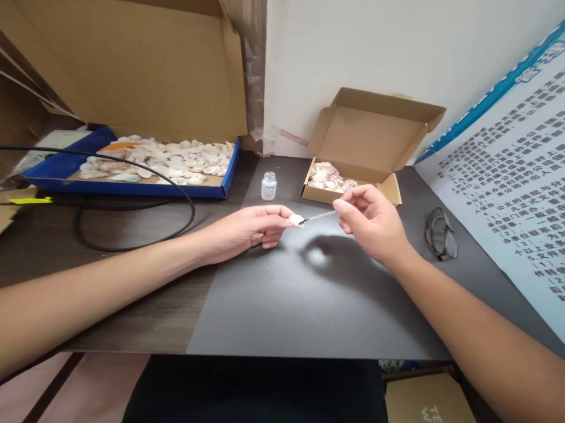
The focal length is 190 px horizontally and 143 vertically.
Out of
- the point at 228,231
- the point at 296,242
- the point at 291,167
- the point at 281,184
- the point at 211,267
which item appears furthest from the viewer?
the point at 291,167

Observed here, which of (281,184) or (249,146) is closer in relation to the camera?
(281,184)

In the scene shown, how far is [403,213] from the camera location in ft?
1.323

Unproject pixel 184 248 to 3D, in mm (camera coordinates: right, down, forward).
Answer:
(-95, 48, 190)

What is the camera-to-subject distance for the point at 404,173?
1.572 ft

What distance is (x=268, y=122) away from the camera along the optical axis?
1.182 ft

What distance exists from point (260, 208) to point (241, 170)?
0.630 ft

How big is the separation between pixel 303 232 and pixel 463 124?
43.8 centimetres

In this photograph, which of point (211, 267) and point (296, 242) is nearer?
point (211, 267)

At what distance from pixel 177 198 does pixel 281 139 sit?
0.255 meters

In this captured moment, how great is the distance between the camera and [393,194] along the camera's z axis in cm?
32.2

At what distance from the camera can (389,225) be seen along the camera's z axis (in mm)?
191

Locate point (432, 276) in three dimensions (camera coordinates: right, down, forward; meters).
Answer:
(0.157, 0.090, 0.183)

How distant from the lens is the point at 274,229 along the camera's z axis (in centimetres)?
22.7

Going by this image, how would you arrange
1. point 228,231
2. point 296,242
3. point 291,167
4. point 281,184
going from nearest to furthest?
point 228,231
point 296,242
point 281,184
point 291,167

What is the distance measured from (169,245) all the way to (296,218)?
0.140 m

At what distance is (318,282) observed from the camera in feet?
0.762

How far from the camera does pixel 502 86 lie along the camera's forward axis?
0.285 m

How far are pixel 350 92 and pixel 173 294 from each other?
1.416 feet

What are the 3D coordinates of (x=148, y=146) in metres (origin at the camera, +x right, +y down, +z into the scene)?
(-0.264, -0.170, 0.386)

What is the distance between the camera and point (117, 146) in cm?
37.8

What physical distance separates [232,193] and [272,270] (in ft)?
0.619
